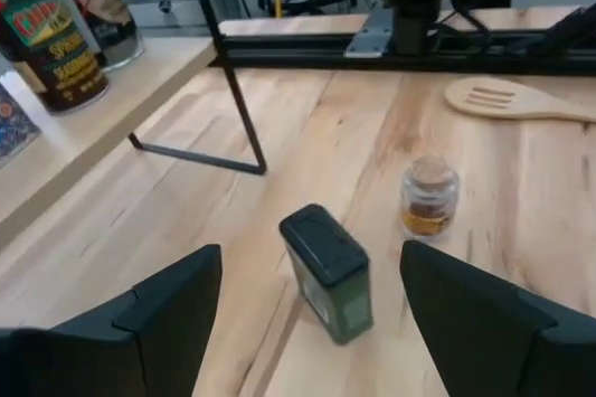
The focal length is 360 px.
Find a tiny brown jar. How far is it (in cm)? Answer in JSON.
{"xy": [428, 196], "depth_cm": 25.7}
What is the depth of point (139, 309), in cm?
6.7
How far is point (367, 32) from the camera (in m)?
0.511
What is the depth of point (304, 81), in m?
0.506
